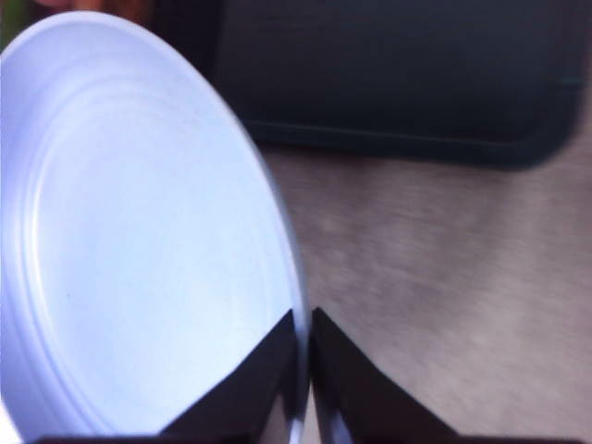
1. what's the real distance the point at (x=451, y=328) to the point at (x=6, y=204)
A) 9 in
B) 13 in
A
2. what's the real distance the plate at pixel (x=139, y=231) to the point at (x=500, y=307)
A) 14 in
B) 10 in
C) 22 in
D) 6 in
D
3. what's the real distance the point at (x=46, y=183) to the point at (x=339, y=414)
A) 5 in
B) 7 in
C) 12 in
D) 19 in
B
